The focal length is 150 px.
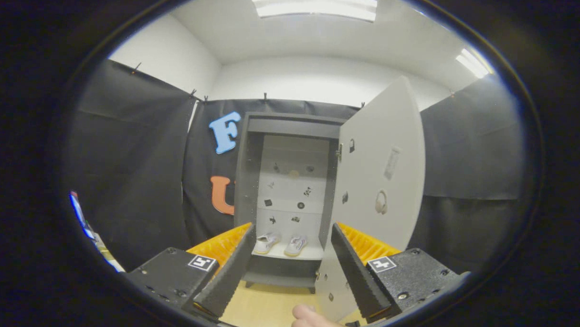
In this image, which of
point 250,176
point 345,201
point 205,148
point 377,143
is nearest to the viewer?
point 377,143

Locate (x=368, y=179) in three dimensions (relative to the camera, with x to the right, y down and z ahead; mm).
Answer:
(172, 42, 306)

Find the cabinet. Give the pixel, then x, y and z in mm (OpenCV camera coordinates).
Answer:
[289, 129], at (-4, -140, 538)

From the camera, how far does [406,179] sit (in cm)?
18.2

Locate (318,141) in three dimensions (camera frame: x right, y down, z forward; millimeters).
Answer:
(147, -128, 775)

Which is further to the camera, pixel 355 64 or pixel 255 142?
pixel 355 64

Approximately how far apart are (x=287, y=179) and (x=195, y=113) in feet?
3.20

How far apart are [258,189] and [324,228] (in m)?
0.39

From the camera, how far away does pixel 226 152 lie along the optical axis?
1.02m

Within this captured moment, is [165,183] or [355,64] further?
[355,64]

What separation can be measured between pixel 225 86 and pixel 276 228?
5.204 ft

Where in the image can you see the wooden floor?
(264, 301)

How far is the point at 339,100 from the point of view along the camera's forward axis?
1.19 meters

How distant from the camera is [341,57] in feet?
4.25

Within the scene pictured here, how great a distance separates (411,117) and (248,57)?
1.94 m

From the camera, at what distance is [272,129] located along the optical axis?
1.768 ft

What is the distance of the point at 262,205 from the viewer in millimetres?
761

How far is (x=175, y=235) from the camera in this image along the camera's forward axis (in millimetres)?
798

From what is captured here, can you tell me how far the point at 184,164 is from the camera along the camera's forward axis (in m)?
0.97
